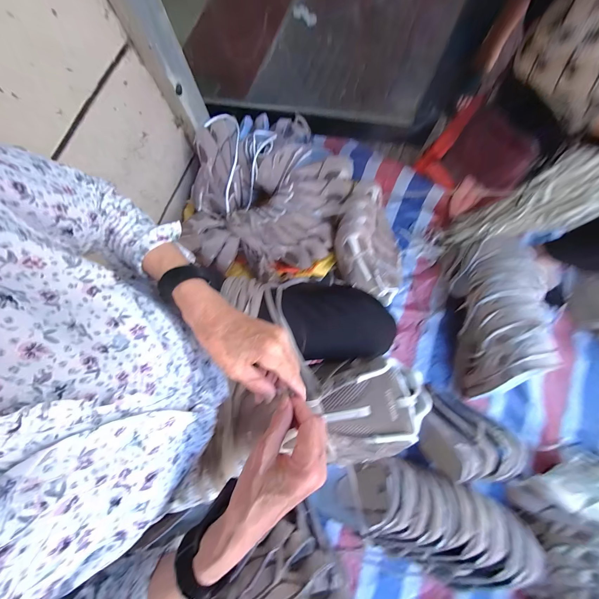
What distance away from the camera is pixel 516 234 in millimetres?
707

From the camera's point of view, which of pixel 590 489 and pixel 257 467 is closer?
pixel 257 467

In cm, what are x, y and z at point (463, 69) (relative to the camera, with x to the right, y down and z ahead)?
(57.8, -80.9, 89.7)

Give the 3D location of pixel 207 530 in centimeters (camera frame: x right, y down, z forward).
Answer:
(-9.1, 23.0, 25.4)

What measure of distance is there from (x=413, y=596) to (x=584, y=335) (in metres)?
0.935

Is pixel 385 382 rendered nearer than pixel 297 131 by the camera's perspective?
Yes

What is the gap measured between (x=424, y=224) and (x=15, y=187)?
99.3cm

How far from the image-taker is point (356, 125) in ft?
2.779

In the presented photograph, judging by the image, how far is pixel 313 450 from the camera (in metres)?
0.244

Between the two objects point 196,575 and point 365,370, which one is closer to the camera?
point 196,575

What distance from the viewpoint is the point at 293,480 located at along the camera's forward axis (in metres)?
0.228

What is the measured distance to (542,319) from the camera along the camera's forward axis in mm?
671

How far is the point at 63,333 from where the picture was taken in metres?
0.184

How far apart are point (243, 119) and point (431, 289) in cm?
83.3

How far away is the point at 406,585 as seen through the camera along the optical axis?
2.290ft

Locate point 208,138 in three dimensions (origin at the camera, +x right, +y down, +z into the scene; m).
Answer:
(-0.260, -0.460, 0.727)

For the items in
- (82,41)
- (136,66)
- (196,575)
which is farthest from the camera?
(136,66)

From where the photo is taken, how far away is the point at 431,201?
89.6 centimetres

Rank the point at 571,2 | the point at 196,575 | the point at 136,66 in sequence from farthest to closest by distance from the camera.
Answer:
the point at 136,66, the point at 571,2, the point at 196,575

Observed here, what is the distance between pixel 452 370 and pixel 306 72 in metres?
1.278

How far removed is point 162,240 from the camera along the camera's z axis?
11.76 inches

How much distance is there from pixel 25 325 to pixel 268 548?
590 millimetres

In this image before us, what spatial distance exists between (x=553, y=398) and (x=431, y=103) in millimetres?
1158
